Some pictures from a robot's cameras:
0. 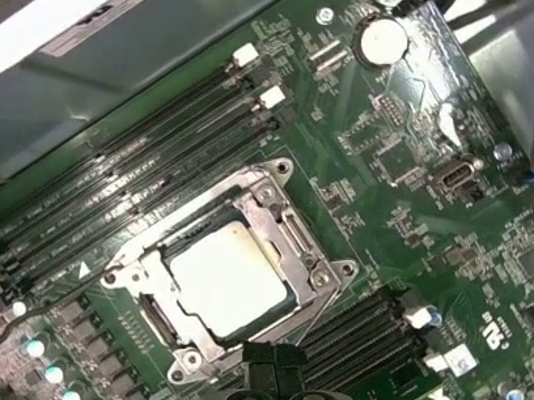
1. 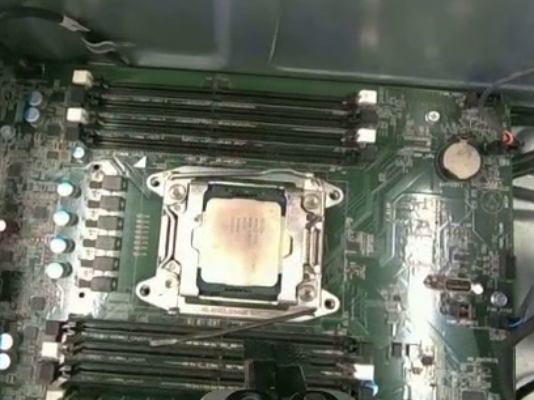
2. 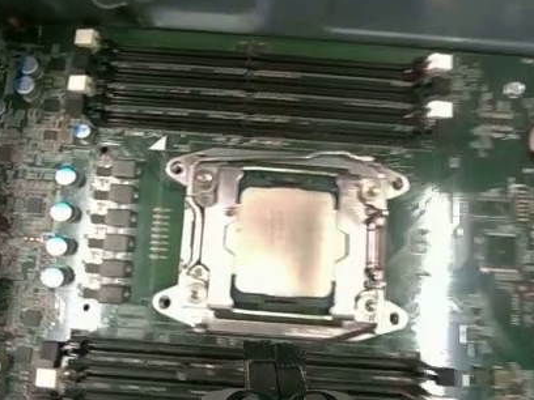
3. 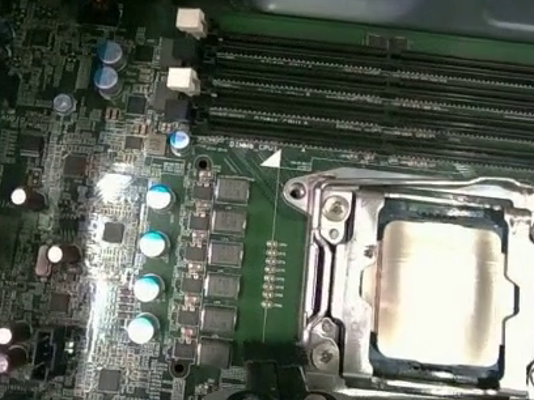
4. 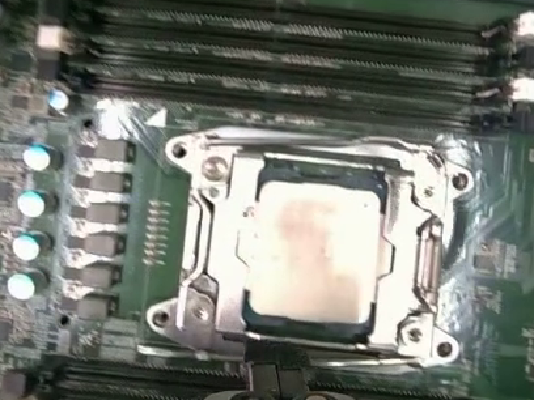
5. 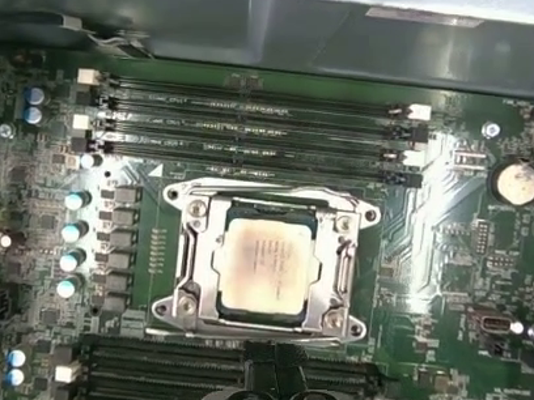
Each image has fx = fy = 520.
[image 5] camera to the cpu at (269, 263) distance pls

Approx. 24.7 centimeters.

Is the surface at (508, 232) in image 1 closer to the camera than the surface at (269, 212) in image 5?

No.

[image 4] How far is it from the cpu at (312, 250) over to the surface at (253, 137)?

Approx. 4.2 centimeters.

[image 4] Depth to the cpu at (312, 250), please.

Approx. 17.0 centimeters.

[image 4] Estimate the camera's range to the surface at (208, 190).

Approx. 17.2 centimeters.

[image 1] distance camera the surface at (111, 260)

Approx. 26.4 centimeters.

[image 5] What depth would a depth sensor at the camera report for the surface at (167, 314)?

Approx. 25.4 centimeters.

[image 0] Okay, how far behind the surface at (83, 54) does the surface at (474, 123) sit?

Approx. 10.3 centimeters.

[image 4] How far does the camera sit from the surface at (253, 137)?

Approx. 17.4 centimeters.

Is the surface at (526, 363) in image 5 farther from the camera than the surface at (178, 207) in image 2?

Yes.

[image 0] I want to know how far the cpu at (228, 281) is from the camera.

Approx. 23.7 centimeters.

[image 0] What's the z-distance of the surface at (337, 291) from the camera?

Approx. 24.3 centimeters.

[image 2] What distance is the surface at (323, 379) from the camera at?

Approx. 21.4 centimeters.

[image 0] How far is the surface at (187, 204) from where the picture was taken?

Approx. 23.8 centimeters.

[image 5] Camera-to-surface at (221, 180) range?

Approx. 24.8 centimeters.

